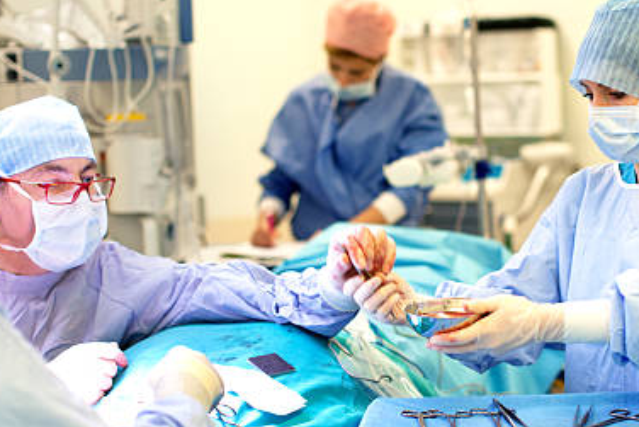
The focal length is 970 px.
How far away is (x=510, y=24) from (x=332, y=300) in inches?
106

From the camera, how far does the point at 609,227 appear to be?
1.81 m

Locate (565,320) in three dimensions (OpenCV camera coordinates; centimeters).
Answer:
(42, 18, 163)

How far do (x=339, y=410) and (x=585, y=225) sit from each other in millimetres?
593

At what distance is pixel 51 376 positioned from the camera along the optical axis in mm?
1142

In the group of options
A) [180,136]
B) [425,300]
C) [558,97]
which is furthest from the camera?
[558,97]

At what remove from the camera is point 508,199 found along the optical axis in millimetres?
4183

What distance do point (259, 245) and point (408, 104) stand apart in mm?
764

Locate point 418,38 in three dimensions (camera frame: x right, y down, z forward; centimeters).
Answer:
(47, -82, 452)

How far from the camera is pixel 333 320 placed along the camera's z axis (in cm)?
205

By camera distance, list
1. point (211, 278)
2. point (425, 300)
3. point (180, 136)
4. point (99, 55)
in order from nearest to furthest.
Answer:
1. point (425, 300)
2. point (211, 278)
3. point (99, 55)
4. point (180, 136)

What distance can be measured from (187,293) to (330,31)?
1.68 metres

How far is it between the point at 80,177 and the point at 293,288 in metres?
0.50

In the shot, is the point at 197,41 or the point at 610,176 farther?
the point at 197,41

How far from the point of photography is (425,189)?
3673 mm

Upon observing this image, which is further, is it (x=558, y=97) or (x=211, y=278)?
(x=558, y=97)

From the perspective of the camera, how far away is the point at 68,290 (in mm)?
1995

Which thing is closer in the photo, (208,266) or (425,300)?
(425,300)

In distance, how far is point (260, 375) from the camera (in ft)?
5.92

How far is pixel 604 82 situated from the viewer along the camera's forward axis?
1.75 m

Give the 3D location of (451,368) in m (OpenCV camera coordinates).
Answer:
(0.34, 0.40, 2.48)

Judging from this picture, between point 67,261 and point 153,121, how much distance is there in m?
1.48

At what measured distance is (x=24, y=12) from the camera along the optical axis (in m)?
3.46
